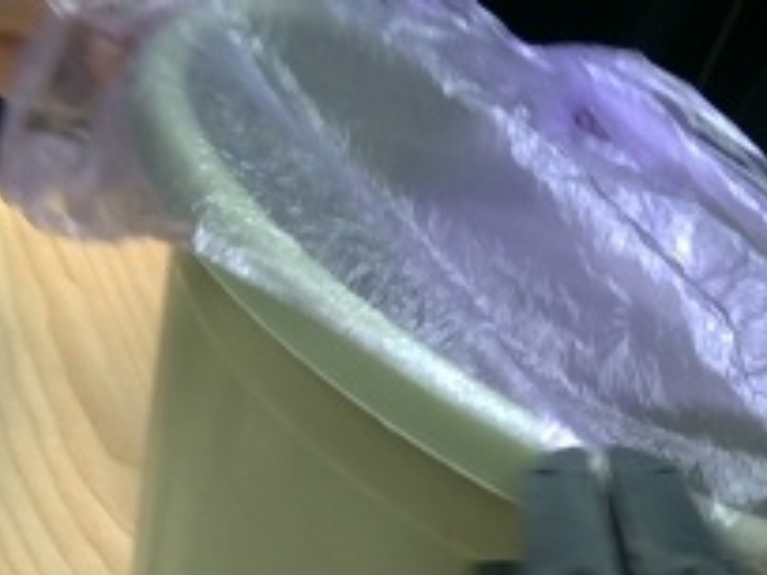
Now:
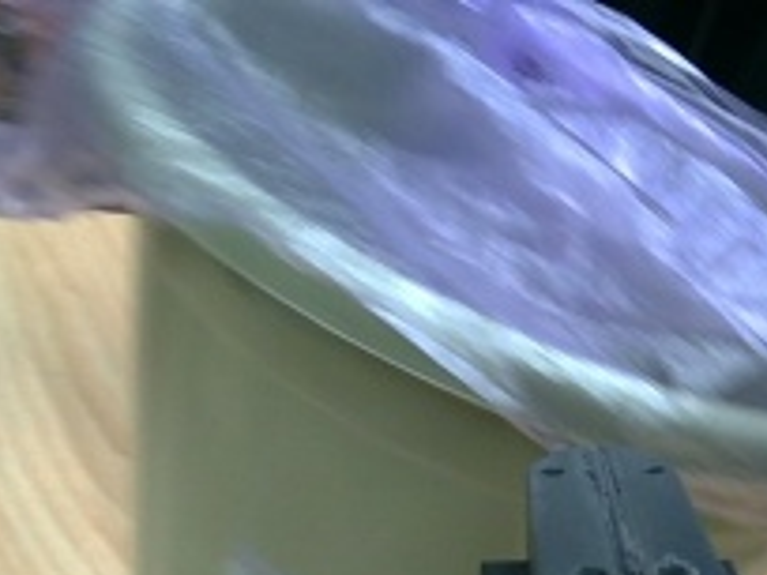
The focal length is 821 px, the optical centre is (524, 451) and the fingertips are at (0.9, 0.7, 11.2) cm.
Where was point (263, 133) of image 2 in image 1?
[322, 191]
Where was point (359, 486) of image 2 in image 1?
[390, 563]
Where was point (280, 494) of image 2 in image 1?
[306, 562]
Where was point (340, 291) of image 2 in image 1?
[376, 367]
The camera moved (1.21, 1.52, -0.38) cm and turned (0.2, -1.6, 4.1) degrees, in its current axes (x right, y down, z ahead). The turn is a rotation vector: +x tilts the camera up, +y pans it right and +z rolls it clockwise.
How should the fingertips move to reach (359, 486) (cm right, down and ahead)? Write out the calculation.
In image 1: (390, 563)
Lens distortion: small
Without the rotation = (390, 563) rotated by (-0.2, 1.6, -4.1) degrees = (422, 574)
Parallax in y = 574 − 486 = 88 px
Pixels from centre = 574 − 451 = 123 px
Depth = (focal length × move down − pixels from centre × move ahead) ÷ parallax = (821 × 1.52 − 123 × (-0.38)) ÷ 88 = (1247.92 − (-46.74)) ÷ 88 = 1294.66 ÷ 88 = 14.7 cm
Right of the camera = (x − centre x) × depth ÷ focal length = (359 − 524) × 14.7 ÷ 821 = -3.0 cm
Down from the camera = (y − centre y) × depth ÷ focal length = (486 − 451) × 14.7 ÷ 821 = 0.6 cm
Offset = (right, down, depth) − fingertips = (-3.0, 0.6, 14.7) − (0.9, 0.7, 11.2) = (-3.9, -0.1, 3.5) cm
Is that point where the fingertips would close? no
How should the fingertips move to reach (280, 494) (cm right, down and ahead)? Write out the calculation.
In image 1: (306, 562)
Lens distortion: small
Without the rotation = (306, 562) rotated by (-0.2, 1.6, -4.1) degrees = (339, 579)
Parallax in y = 579 − 494 = 85 px
Pixels from centre = 579 − 451 = 128 px
Depth = (focal length × move down − pixels from centre × move ahead) ÷ parallax = (821 × 1.52 − 128 × (-0.38)) ÷ 85 = (1247.92 − (-48.64)) ÷ 85 = 1296.56 ÷ 85 = 15.3 cm
Right of the camera = (x − centre x) × depth ÷ focal length = (280 − 524) × 15.3 ÷ 821 = -4.5 cm
Down from the camera = (y − centre y) × depth ÷ focal length = (494 − 451) × 15.3 ÷ 821 = 0.8 cm
Offset = (right, down, depth) − fingertips = (-4.5, 0.8, 15.3) − (0.9, 0.7, 11.2) = (-5.4, 0.1, 4.1) cm
Is that point where the fingertips would close? no
